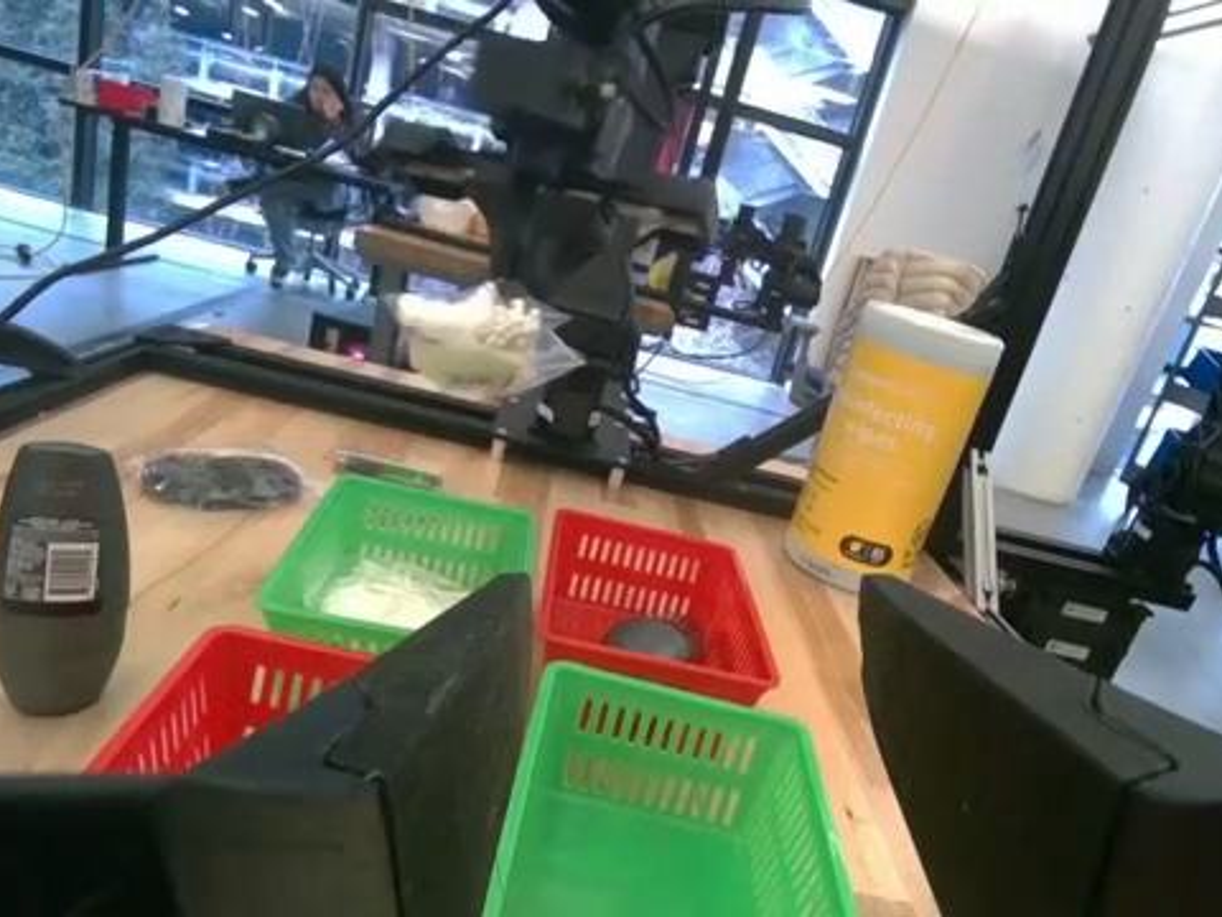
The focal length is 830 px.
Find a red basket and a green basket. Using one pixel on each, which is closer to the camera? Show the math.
Red basket: at (248, 676), depth ≈ 30.9 cm
Green basket: at (665, 818), depth ≈ 35.2 cm
Comparison: 30.9 < 35.2
Closer: red basket
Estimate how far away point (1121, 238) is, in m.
3.982
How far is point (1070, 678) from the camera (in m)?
0.076
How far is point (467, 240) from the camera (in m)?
1.987
